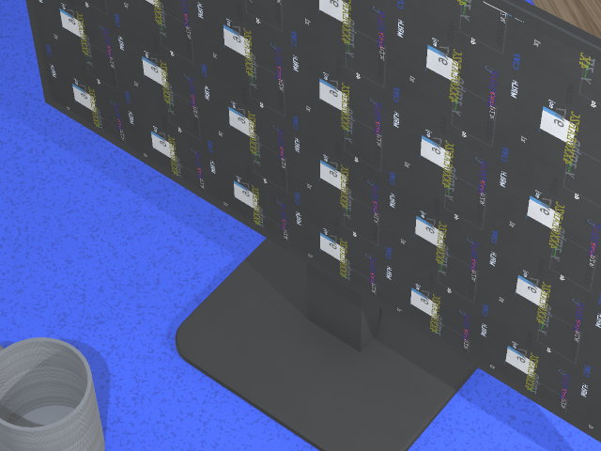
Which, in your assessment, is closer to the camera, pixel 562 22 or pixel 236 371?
pixel 562 22

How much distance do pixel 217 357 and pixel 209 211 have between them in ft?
0.533

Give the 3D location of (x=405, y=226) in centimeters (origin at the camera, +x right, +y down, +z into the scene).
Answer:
(7.5, 0.1, 122.1)

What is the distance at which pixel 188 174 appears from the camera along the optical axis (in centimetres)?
137.6

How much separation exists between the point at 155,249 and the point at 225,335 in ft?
0.388

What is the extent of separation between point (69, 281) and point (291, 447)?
253 mm

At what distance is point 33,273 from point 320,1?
476 mm

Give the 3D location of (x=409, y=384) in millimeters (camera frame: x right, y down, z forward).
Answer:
(89, 129, 1387)

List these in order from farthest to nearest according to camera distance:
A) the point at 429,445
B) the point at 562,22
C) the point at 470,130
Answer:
the point at 429,445
the point at 470,130
the point at 562,22

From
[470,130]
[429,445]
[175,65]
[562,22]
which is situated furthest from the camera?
[429,445]

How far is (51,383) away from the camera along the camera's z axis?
136.1cm

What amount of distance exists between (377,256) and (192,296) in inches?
9.49

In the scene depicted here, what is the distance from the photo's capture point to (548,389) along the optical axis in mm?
1239

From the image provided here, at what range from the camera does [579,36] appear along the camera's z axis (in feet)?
3.207

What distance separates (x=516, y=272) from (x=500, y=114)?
14.5cm

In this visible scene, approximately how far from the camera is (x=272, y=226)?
134.4 cm

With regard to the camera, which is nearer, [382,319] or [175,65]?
[175,65]

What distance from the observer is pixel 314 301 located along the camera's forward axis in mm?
1401

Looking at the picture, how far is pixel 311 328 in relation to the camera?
1.423 m

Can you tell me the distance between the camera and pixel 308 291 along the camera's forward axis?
1.397 m

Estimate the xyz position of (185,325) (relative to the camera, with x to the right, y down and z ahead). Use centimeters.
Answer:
(-9.6, 8.3, 142.6)

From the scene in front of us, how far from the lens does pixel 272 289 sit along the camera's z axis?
57.01 inches

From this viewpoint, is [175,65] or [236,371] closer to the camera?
[175,65]
